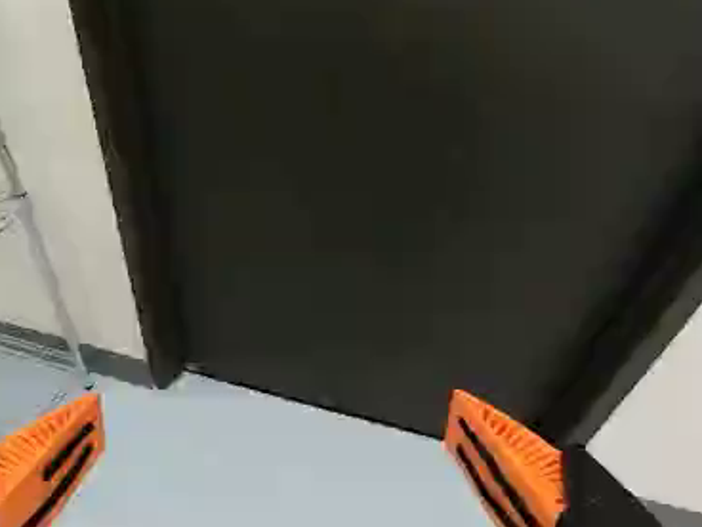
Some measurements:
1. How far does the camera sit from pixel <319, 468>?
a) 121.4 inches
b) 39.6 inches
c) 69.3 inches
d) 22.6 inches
b
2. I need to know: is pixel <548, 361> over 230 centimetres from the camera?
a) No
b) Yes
a
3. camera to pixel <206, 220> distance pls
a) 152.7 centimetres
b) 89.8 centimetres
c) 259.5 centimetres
b
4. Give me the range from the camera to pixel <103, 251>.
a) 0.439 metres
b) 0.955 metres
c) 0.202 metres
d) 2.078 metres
b
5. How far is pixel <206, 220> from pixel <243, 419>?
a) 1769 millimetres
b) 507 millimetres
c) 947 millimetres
b
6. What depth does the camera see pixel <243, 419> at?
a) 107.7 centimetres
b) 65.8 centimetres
a
